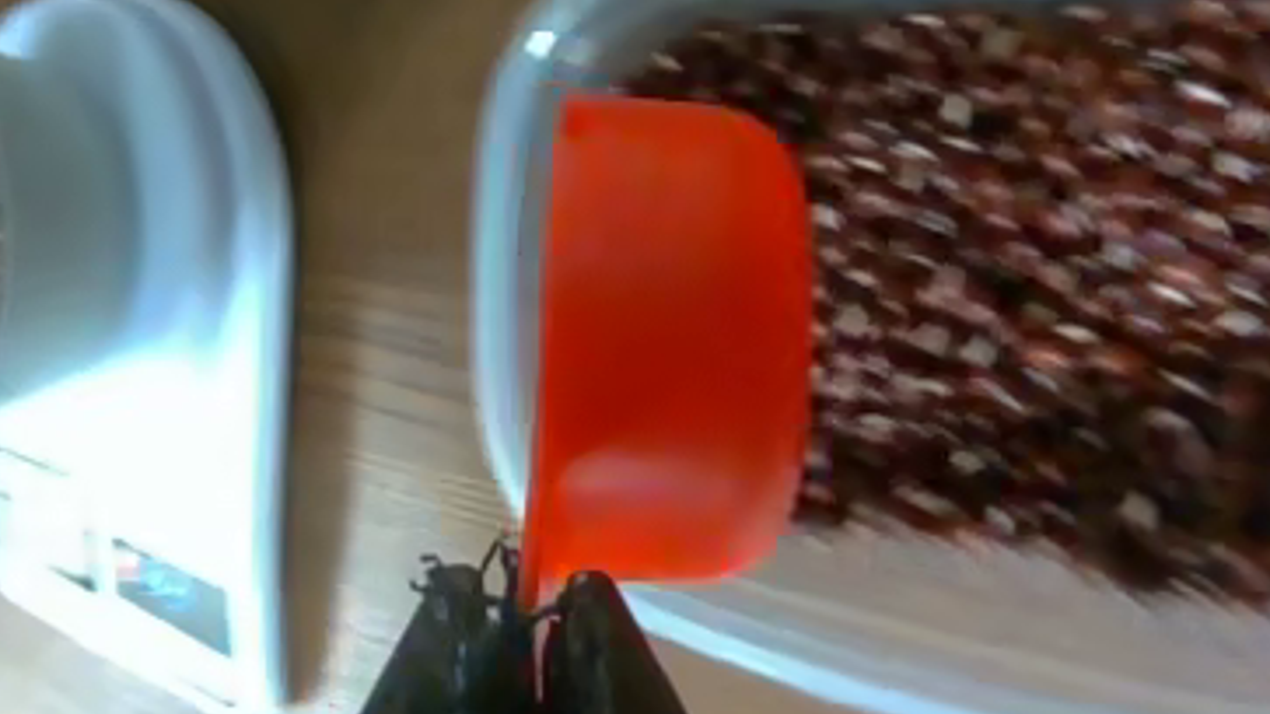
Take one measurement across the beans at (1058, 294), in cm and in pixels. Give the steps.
Real span ≈ 8.6 cm
Opposite edges: (1028, 542), (1095, 4)
Apparent span = √((1095 − 1028)² + (542 − 4)²) = 542 px
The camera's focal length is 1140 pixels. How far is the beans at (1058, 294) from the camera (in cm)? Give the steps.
Distance = focal length × real span ÷ apparent span = 1140 × 8.6 ÷ 542 = 18.1 cm
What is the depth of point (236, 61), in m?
0.340
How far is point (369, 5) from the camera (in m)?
0.326
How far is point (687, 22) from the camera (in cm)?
19.6
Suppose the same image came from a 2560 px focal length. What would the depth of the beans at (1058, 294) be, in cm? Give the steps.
Distance = focal length × real span ÷ apparent span = 2560 × 8.6 ÷ 542 = 40.6 cm
